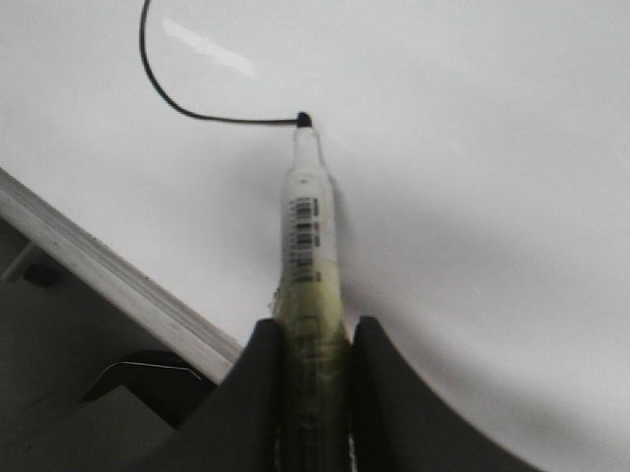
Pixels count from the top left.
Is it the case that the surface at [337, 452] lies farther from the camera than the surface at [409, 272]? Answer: no
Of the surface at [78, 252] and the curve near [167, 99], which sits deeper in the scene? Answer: surface at [78, 252]
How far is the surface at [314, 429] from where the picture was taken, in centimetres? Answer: 9.9
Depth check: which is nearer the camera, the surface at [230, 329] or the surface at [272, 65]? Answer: surface at [272, 65]
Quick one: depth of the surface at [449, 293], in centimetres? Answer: 14.6
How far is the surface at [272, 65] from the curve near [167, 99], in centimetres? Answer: 4.2
